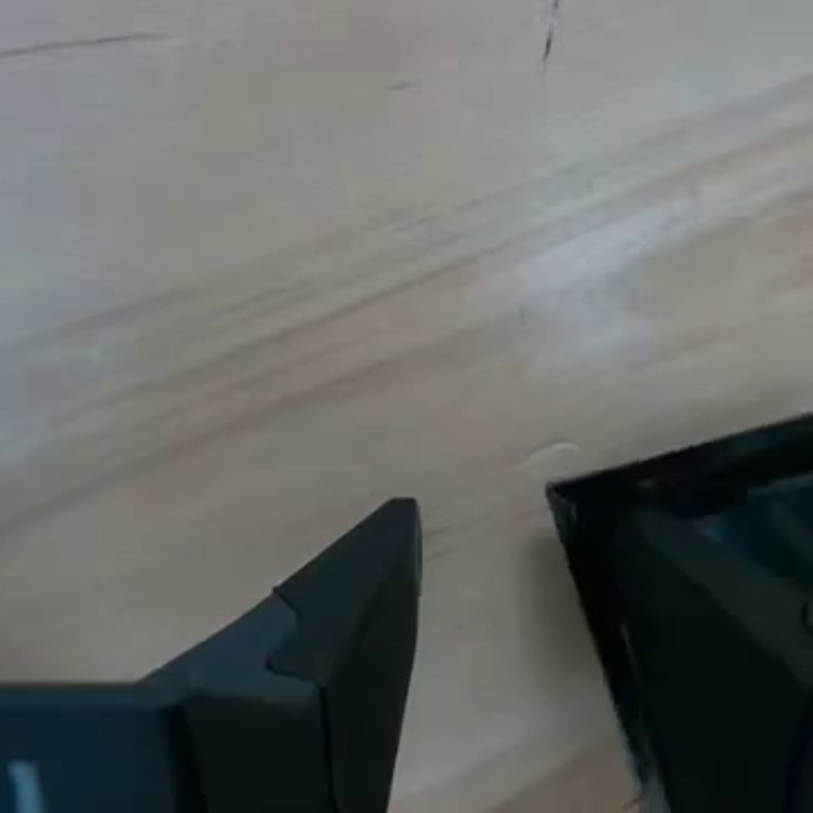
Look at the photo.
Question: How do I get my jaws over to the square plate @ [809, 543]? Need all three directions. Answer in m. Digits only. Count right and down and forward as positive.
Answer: (0.042, 0.001, 0.001)

